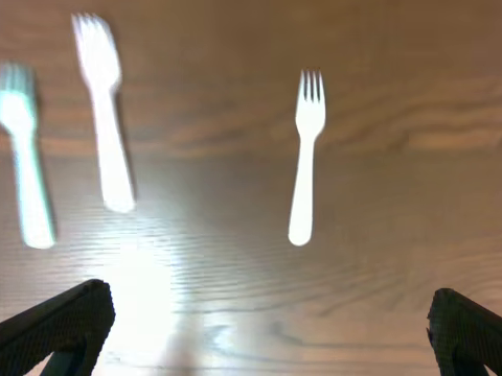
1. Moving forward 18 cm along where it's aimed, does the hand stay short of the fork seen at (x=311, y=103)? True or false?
True
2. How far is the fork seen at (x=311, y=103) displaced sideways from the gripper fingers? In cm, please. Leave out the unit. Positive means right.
3.6
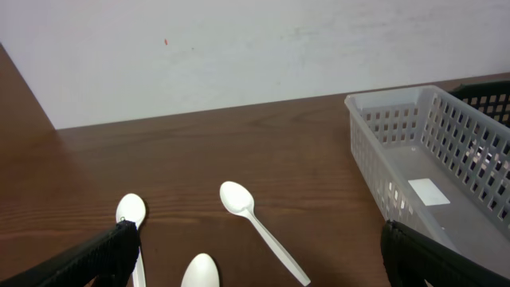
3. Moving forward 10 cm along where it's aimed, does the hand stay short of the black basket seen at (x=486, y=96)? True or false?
True
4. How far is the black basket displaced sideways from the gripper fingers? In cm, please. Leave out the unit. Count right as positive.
31.1
